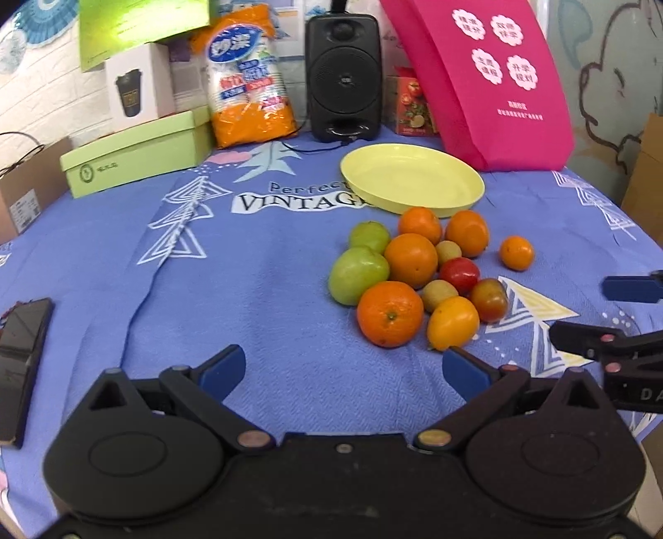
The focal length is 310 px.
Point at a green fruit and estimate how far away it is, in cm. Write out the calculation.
Location: (360, 268)
Edges: (331, 294), (379, 254)
Apparent size = √((379 − 331)² + (294 − 254)²) = 62 px
Real size ≈ 4.4 cm
Distance from the camera = focal length × real size / apparent size = 310 × 4.4 / 62 = 22.0 cm
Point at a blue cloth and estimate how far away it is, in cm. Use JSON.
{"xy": [219, 253], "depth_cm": 27.3}
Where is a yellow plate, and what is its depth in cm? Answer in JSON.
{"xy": [397, 178], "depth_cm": 39.0}
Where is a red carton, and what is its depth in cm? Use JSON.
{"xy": [406, 115], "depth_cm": 49.5}
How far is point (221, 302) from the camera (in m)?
0.22
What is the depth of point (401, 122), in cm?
50.6
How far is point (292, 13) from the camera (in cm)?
42.9
